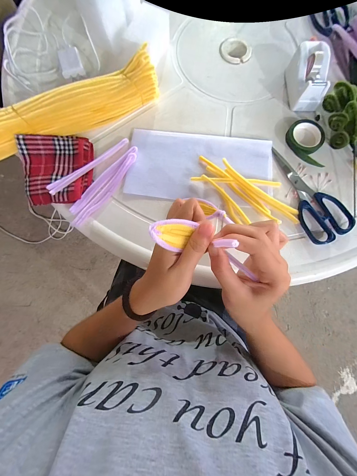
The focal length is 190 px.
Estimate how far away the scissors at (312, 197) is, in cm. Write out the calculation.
Opposite edges: (272, 146), (344, 234)
Actual size parallel to the image plane ~ 18.2 cm
Size in the image = sqrt((344 - 272)**2 + (234 - 146)**2) = 114 px
Distance from the camera = focal length * actual size / size in the image = 190 * 18.2 / 114 = 30.3 cm
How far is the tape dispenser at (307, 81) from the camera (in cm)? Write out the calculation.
Opposite edges: (309, 40), (307, 112)
Actual size parallel to the image plane ~ 12.5 cm
Size in the image = sqrt((309 - 307)**2 + (112 - 40)**2) = 72 px
Distance from the camera = focal length * actual size / size in the image = 190 * 12.5 / 72 = 33.0 cm
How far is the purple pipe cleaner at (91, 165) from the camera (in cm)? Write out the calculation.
Opposite edges: (48, 191), (129, 142)
Actual size parallel to the image plane ~ 14.9 cm
Size in the image = sqrt((129 - 48)**2 + (191 - 142)**2) = 95 px
Distance from the camera = focal length * actual size / size in the image = 190 * 14.9 / 95 = 29.8 cm
